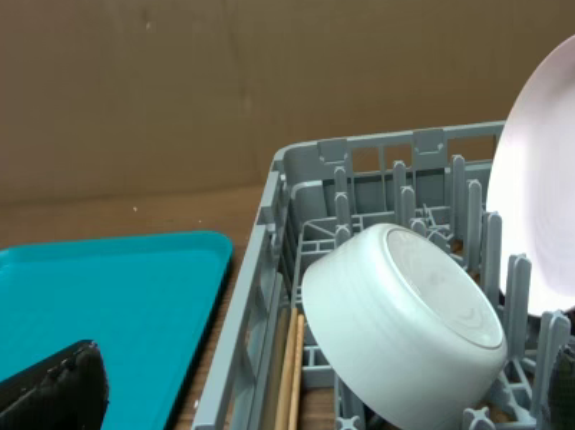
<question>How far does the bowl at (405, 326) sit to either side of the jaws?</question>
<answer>Right 3.5 cm</answer>
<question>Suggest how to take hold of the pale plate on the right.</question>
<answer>Grip it gently by the rim and lift it straight up</answer>
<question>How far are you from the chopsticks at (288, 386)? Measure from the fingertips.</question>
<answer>21.6 cm</answer>
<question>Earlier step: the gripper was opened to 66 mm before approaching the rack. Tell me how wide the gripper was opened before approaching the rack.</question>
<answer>The gripper was opened to 66 mm.</answer>
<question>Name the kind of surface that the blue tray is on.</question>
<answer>A brown, wood-like surface</answer>
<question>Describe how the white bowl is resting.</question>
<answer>The bowl is tilted on its side with its base facing up and to the right.</answer>
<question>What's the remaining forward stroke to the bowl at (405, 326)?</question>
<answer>9.4 cm</answer>
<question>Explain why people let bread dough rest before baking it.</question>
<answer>Resting gives the yeast time to produce gas, which makes the dough rise.</answer>
